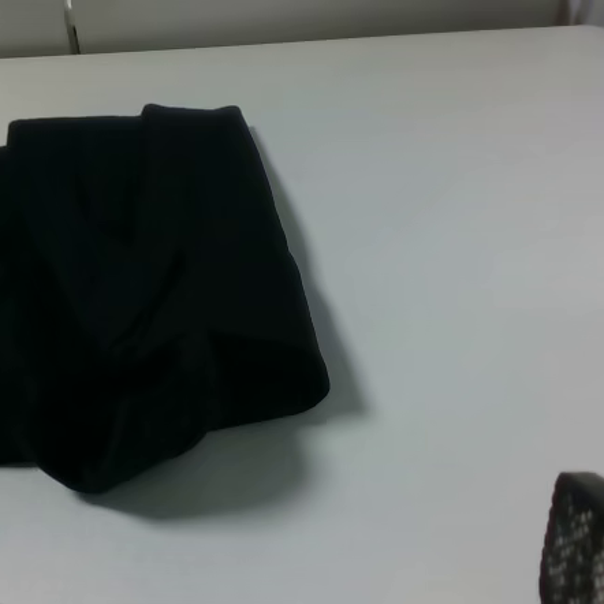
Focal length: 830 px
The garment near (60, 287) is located 35.7 cm from the end effector's fingertips.
